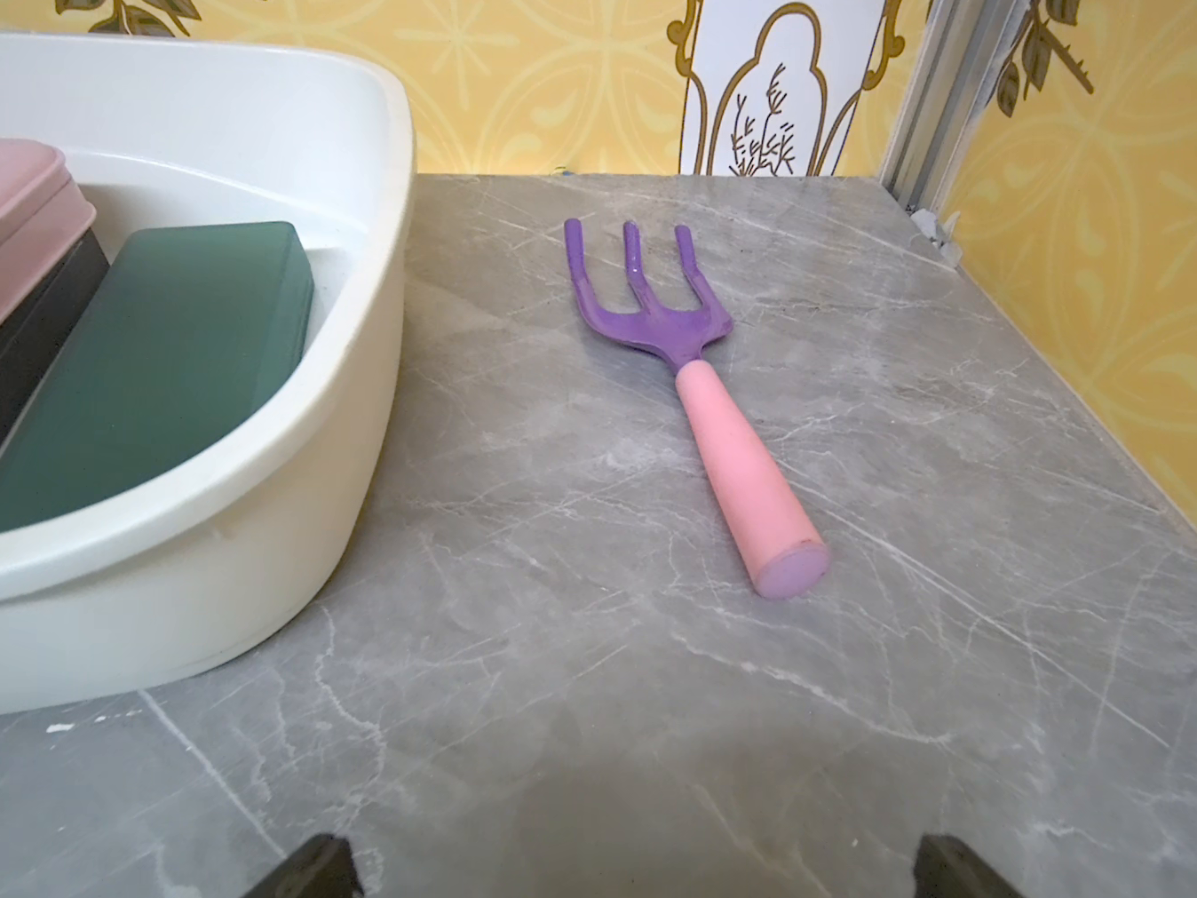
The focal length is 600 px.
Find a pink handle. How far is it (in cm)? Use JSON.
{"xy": [780, 546], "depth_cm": 19.1}
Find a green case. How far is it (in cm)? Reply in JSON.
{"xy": [182, 346], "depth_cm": 21.9}
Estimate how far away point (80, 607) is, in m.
0.122
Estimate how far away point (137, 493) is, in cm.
11.0
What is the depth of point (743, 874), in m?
0.155
